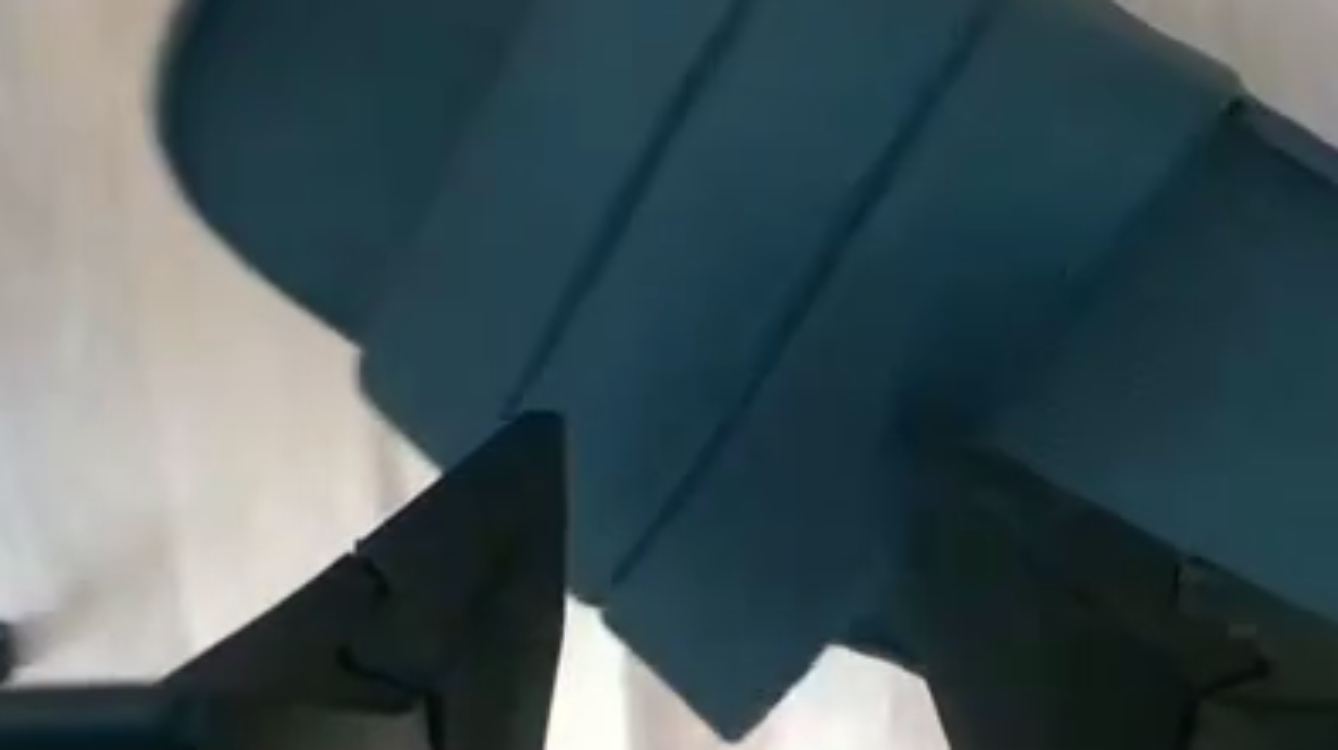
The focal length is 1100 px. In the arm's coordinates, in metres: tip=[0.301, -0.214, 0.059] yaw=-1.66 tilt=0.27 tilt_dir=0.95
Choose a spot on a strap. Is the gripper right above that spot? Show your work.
Strap: pixel (803, 341)
Spot straight below the gripper: (759, 428)
Offset right in the image ≈ 0.004 m
Offset up in the image ≈ 0.010 m
Image right, in the arm's axes = (cos(yaw), sin(yaw)) = (cos(-1.66), sin(-1.66)) = (-0.089, -0.996)
Image up, in the arm's axes = (-sin(yaw), cos(yaw)) = (0.996, -0.089)
Move = offset right * image right + offset up * image up = 0.004 * (-0.089, -0.996) + 0.010 * (0.996, -0.089) = (0.010, -0.005) m
Target = tip + move = (0.301, -0.214) + (0.010, -0.005) = (0.311, -0.219) m
Length of the move = sqrt(0.010^2 + (-0.005)^2) = 0.011 m
Lined up (within 0.02 m)? 0.011 < 0.02, so yes
